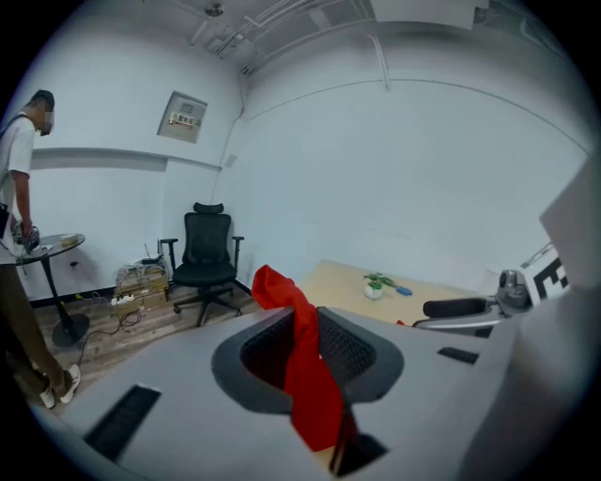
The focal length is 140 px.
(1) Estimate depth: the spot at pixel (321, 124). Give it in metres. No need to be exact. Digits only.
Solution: 0.93
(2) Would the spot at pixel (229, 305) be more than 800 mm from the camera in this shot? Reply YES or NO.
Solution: YES
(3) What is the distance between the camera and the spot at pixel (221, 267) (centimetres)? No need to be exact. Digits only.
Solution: 120
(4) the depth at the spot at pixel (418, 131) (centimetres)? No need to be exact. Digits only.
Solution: 61
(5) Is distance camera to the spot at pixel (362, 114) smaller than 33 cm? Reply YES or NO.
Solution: NO
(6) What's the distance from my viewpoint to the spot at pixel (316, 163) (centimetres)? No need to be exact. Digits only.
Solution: 99
